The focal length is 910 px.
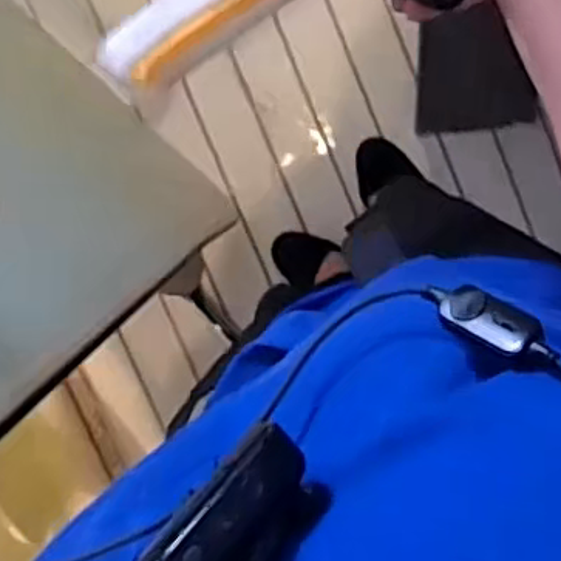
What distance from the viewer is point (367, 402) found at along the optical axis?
0.929 ft

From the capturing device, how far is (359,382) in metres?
0.293

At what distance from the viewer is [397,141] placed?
1.247 meters

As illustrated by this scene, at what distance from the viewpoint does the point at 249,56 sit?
1.228m

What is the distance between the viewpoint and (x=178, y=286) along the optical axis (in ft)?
4.144

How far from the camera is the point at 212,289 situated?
1.297 m

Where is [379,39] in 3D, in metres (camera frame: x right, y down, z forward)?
(0.132, -0.322, 1.179)

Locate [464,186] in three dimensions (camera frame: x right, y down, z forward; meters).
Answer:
(0.262, -0.135, 1.259)

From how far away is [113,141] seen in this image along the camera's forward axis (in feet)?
3.939

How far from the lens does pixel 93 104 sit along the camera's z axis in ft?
3.891

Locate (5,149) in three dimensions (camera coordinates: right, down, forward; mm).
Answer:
(-332, -164, 1154)

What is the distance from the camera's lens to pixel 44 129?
3.845 ft
